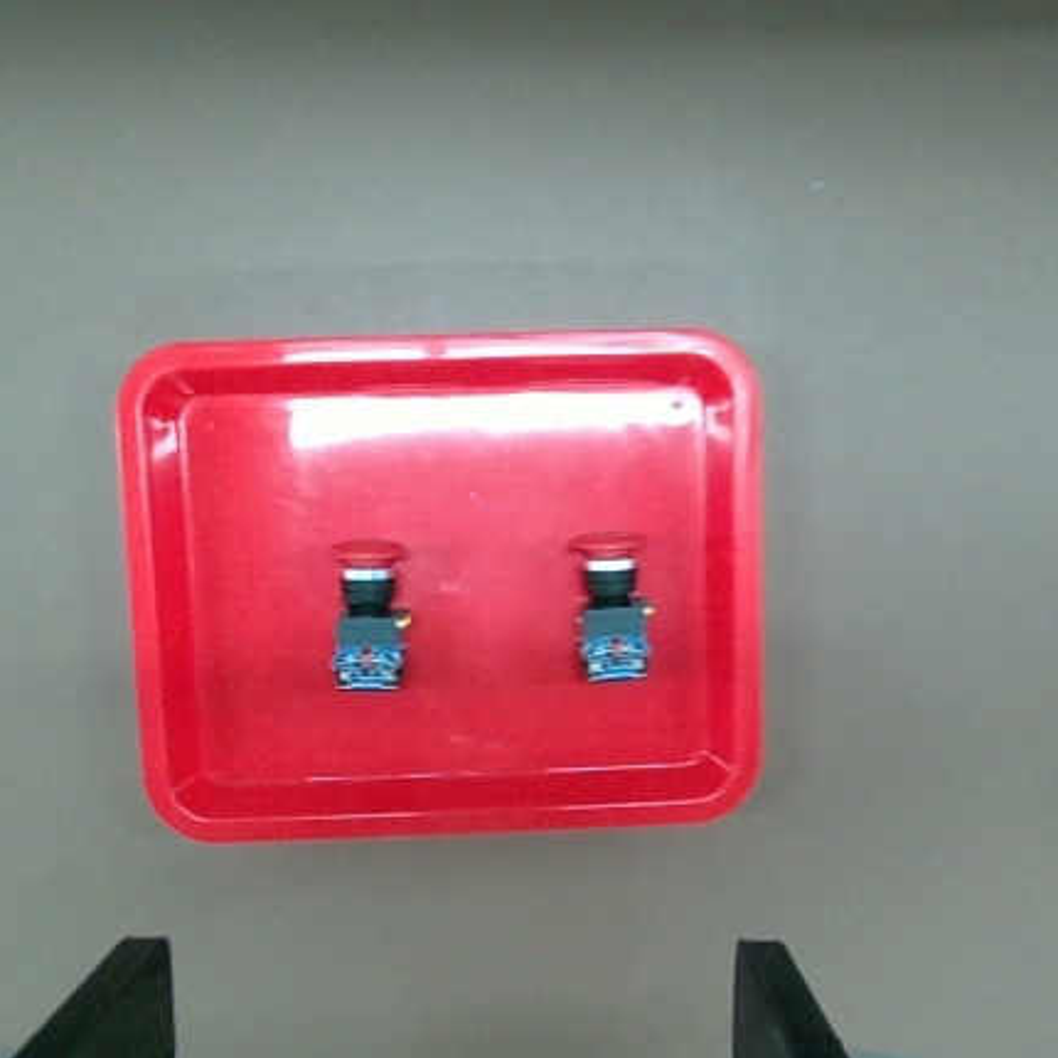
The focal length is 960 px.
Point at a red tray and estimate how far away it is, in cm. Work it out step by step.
Position in the image: (468, 449)
Edge pixels: (132, 595), (759, 571)
Apparent size = sqrt((759 - 132)^2 + (595 - 571)^2) = 627 px
Actual size ≈ 32.9 cm
Distance from the camera = focal length * actual size / apparent size = 960 * 32.9 / 627 = 50.4 cm
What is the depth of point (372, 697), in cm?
53.3
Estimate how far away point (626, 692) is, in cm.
53.9
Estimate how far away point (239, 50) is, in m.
0.494
